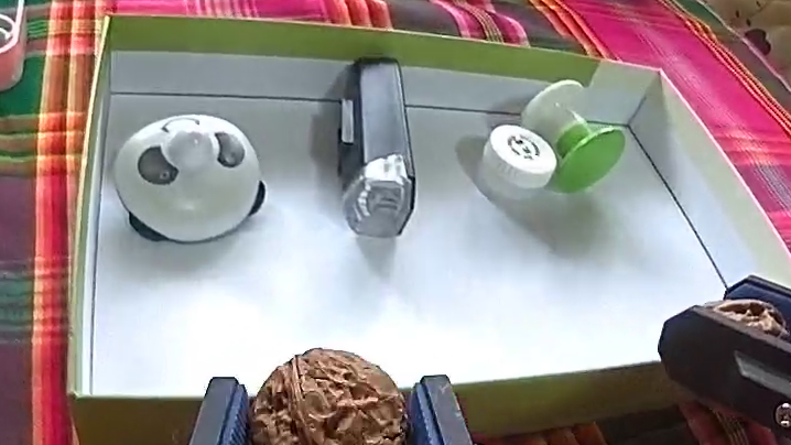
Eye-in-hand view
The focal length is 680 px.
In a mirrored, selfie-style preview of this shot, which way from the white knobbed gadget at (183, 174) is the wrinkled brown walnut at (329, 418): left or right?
left
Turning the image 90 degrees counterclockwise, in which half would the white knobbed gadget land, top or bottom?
bottom
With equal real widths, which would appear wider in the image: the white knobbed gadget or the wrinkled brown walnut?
the wrinkled brown walnut
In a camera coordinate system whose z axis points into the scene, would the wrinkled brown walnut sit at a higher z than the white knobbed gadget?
no
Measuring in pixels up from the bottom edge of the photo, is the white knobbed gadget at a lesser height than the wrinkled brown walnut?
no
